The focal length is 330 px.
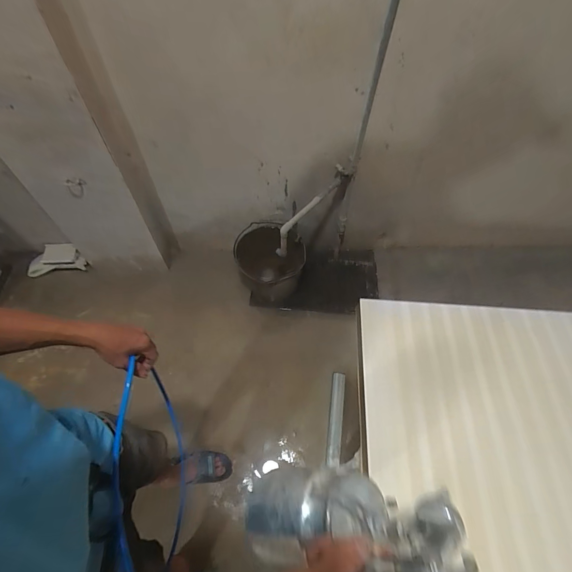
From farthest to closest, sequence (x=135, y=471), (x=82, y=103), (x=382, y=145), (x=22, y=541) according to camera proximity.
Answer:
1. (x=382, y=145)
2. (x=82, y=103)
3. (x=135, y=471)
4. (x=22, y=541)

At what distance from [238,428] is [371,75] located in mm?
1372

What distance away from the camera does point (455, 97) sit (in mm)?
1260

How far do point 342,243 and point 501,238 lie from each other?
0.894m

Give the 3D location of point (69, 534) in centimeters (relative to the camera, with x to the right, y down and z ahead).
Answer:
(-21.4, 24.5, 32.3)

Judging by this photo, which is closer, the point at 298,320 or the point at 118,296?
the point at 298,320

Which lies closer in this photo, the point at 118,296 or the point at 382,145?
the point at 382,145

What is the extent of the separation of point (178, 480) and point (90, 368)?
0.653 meters

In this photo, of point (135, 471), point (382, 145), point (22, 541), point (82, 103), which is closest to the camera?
point (22, 541)

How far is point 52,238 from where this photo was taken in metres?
1.641

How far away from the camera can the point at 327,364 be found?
143.0cm

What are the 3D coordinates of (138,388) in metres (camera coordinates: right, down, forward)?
(-0.530, 0.370, 1.175)

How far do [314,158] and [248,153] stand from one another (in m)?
0.261

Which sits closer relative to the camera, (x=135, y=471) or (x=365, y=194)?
(x=135, y=471)

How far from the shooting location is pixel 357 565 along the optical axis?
9.22 inches

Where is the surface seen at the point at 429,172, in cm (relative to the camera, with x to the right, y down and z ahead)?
(65.9, -52.3, 150.4)

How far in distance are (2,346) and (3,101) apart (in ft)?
3.286

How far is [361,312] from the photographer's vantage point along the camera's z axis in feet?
2.103

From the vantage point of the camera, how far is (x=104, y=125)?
1.201 m

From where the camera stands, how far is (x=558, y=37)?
3.846 feet

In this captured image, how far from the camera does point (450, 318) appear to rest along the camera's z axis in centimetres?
63.4

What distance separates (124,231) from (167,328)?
0.543 meters

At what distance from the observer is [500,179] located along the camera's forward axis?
1617mm
